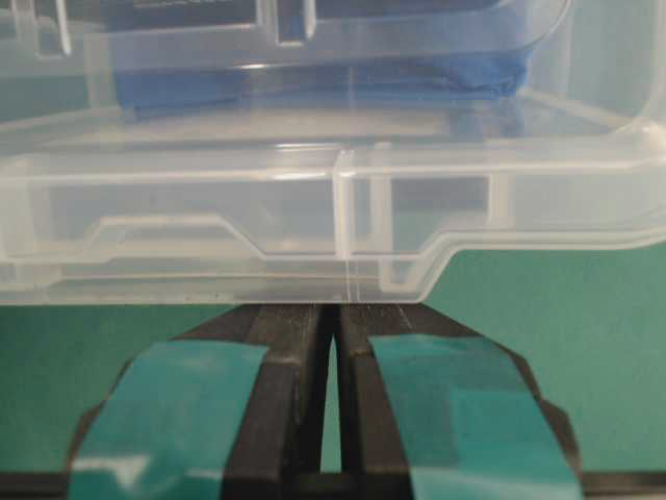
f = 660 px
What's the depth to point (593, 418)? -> 0.28 m.
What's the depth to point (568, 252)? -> 0.27 m.
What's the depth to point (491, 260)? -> 0.28 m.
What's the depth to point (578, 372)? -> 0.28 m.
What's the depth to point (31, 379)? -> 0.32 m.
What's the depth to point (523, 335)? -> 0.28 m.
